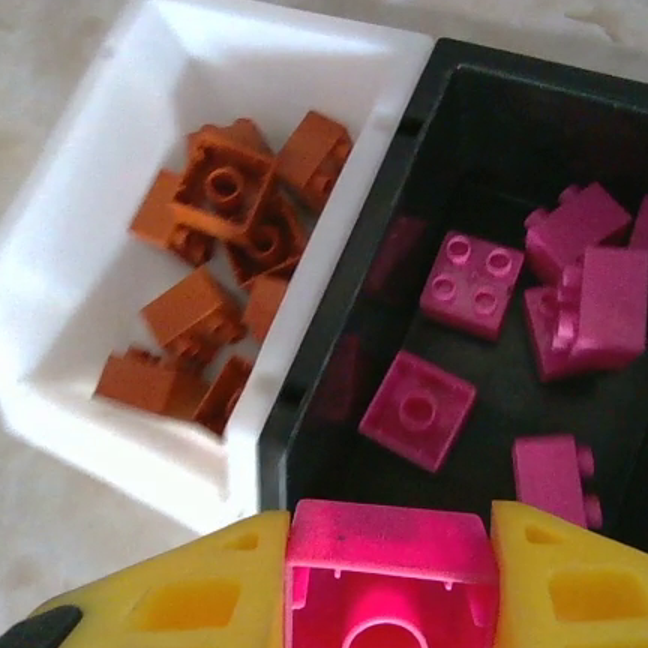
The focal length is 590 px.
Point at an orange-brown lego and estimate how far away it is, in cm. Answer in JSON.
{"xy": [309, 162], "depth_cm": 23.9}
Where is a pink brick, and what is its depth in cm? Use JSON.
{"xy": [417, 414], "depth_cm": 21.3}
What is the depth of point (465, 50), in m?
0.187
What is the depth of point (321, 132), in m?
0.242
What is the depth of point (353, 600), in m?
0.088
